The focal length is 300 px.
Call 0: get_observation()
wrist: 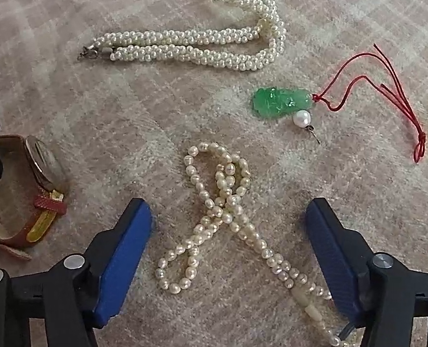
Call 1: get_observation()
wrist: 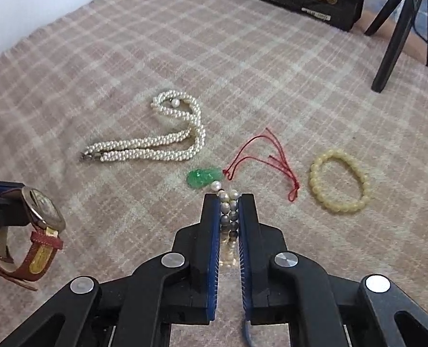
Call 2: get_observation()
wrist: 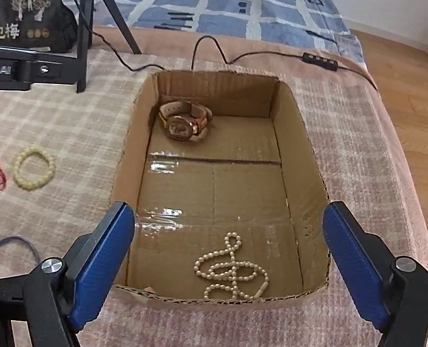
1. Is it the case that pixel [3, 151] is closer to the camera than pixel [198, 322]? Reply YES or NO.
NO
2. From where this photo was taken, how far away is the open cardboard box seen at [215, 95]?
36.1 centimetres
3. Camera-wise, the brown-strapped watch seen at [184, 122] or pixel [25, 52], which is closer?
Pixel [25, 52]
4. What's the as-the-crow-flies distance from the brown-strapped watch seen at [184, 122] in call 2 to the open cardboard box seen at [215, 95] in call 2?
6.4 centimetres
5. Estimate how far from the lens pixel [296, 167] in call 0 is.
12.7 centimetres
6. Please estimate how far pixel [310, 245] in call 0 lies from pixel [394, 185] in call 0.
5.0 centimetres
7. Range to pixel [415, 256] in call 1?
19.7 centimetres
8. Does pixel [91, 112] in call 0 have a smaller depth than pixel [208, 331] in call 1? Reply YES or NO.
YES
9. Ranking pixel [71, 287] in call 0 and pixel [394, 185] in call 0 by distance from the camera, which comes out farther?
Pixel [394, 185] in call 0
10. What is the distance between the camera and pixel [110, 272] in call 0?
7.8 centimetres
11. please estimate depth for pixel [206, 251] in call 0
11.6 centimetres
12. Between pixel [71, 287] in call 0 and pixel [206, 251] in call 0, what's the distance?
5.8 centimetres
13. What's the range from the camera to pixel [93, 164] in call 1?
26.0 centimetres
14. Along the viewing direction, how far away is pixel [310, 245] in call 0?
11.4 centimetres
